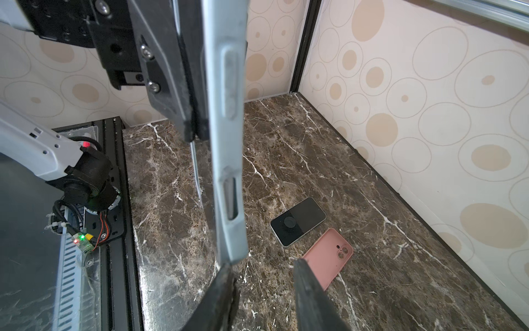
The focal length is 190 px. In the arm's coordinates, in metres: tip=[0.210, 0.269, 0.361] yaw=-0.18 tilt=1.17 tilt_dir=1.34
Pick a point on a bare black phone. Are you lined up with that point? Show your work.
Bare black phone: pixel (298, 220)
Going straight down, the gripper lands at: (240, 314)
Error right in the image ≈ 0.137 m
Error up in the image ≈ 0.181 m
Image right, in the arm's axes = (cos(yaw), sin(yaw)) = (cos(-0.18), sin(-0.18)) = (0.984, -0.179)
Image up, in the arm's axes = (-sin(yaw), cos(yaw)) = (0.179, 0.984)
Move = error right × image right + error up × image up = 0.137 × (0.984, -0.179) + 0.181 × (0.179, 0.984) = (0.167, 0.154) m
Goal = tip + move = (0.210, 0.269) + (0.167, 0.154) = (0.377, 0.423) m
Distance to move = √(0.167² + 0.154²) = 0.227 m
Lined up (within 0.02 m)? 0.227 ≥ 0.02, so no
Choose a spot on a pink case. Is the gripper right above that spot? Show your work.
Pink case: pixel (326, 257)
Going straight down, the gripper lands at: (240, 314)
Error right in the image ≈ 0.196 m
Error up in the image ≈ 0.099 m
Image right, in the arm's axes = (cos(yaw), sin(yaw)) = (cos(-0.18), sin(-0.18)) = (0.984, -0.179)
Image up, in the arm's axes = (-sin(yaw), cos(yaw)) = (0.179, 0.984)
Move = error right × image right + error up × image up = 0.196 × (0.984, -0.179) + 0.099 × (0.179, 0.984) = (0.211, 0.062) m
Goal = tip + move = (0.210, 0.269) + (0.211, 0.062) = (0.421, 0.331) m
Distance to move = √(0.211² + 0.062²) = 0.220 m
Lined up (within 0.02 m)? 0.220 ≥ 0.02, so no
